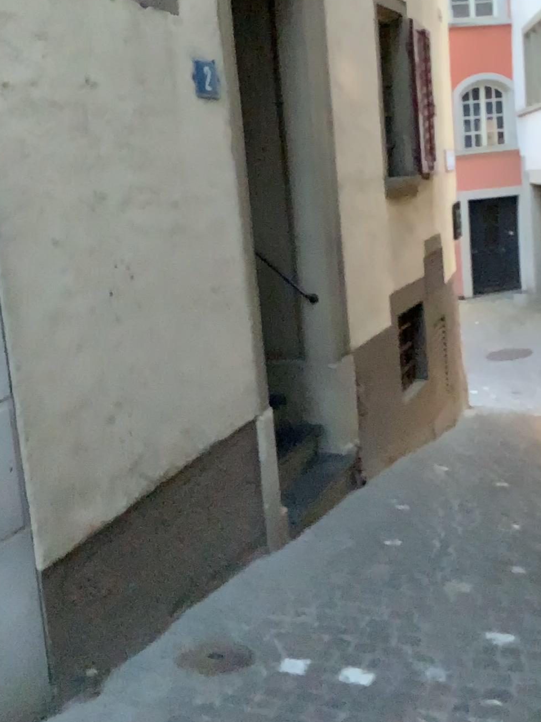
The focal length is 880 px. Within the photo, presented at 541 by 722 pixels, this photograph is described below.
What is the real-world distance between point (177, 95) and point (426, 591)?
7.60 ft

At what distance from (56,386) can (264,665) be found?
1217 millimetres

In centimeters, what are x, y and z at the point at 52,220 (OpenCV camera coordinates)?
(-68, -44, 277)

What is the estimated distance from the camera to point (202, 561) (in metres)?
3.72

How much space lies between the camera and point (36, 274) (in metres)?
2.69

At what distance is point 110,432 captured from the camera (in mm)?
3078

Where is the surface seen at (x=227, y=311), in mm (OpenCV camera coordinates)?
(-188, -216, 3866)

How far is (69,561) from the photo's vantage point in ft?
9.45

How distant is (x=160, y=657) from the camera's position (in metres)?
3.21

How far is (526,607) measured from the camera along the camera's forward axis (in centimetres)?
360

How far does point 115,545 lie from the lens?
3.13m

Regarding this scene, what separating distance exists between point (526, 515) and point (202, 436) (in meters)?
2.11

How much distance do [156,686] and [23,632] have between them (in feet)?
1.80

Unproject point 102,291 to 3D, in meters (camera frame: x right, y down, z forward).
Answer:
(-0.57, -0.24, 3.02)

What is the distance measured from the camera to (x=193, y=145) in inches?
142

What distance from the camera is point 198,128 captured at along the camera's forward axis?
3647mm
